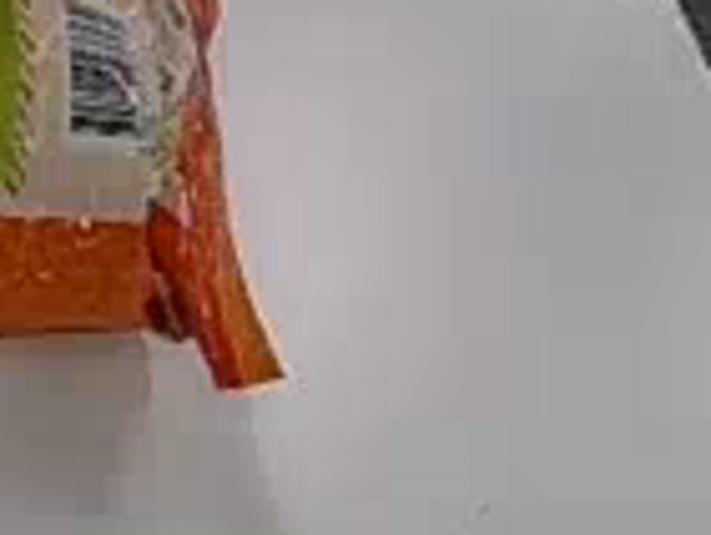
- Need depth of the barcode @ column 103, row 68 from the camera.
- 8.9 in
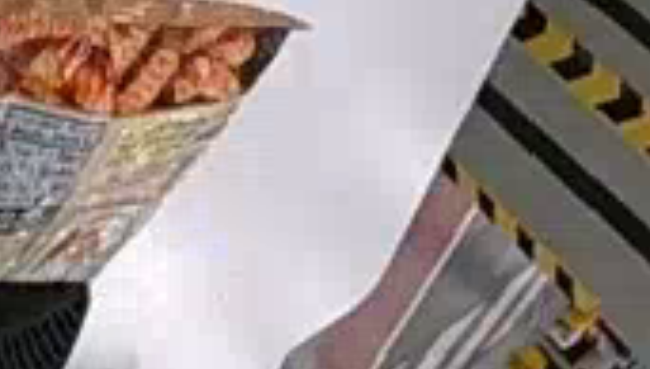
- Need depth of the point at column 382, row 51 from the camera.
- 18.4 in
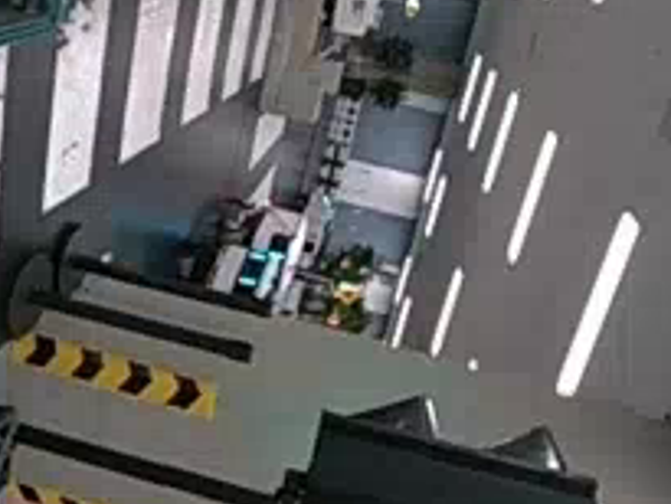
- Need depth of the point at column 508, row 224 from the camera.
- 284.3 in
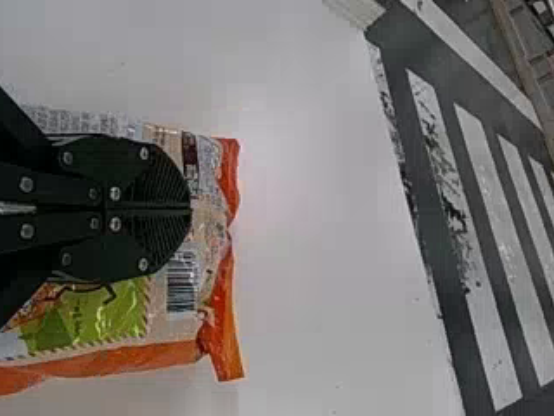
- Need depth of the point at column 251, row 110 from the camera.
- 14.9 in
